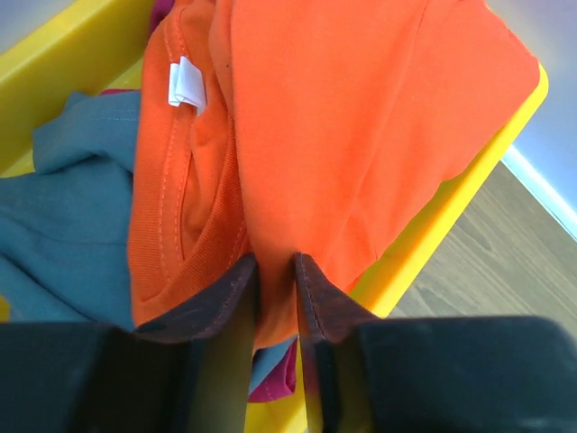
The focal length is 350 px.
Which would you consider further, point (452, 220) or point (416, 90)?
point (452, 220)

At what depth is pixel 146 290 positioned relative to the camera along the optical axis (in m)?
0.146

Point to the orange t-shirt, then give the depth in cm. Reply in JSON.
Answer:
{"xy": [360, 117], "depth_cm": 16.0}

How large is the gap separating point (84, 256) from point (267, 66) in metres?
0.121

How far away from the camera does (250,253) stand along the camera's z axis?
0.456 feet

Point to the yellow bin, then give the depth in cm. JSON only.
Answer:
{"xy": [455, 202], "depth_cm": 23.0}

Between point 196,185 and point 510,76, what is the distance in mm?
197

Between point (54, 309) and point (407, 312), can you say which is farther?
point (407, 312)

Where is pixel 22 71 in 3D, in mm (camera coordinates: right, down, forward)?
(-135, -75, 175)

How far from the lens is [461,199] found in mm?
231

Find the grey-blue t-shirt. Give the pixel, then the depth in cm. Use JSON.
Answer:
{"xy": [64, 225], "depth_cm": 17.2}

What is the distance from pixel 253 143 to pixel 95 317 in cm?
10.8

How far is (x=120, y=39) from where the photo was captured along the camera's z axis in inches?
8.27

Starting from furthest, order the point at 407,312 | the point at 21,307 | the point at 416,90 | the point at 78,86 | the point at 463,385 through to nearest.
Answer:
the point at 407,312
the point at 78,86
the point at 416,90
the point at 21,307
the point at 463,385

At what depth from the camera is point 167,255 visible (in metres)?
0.146

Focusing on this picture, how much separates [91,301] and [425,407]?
16.8cm

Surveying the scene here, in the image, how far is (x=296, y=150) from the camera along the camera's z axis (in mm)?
143

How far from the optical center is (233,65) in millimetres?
141

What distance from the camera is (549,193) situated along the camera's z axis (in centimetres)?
33.2

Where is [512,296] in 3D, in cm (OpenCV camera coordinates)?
(19.5, 6.6, 30.8)
